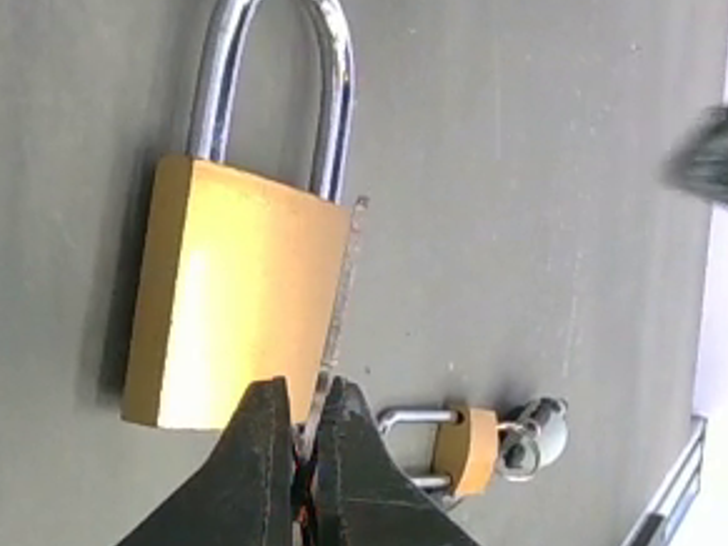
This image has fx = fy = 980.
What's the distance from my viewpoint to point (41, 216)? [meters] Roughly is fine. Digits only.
0.16
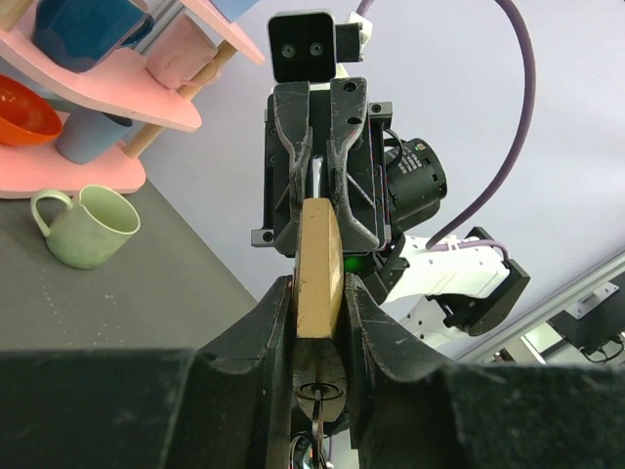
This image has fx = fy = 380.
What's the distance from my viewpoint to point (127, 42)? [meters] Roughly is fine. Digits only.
0.48
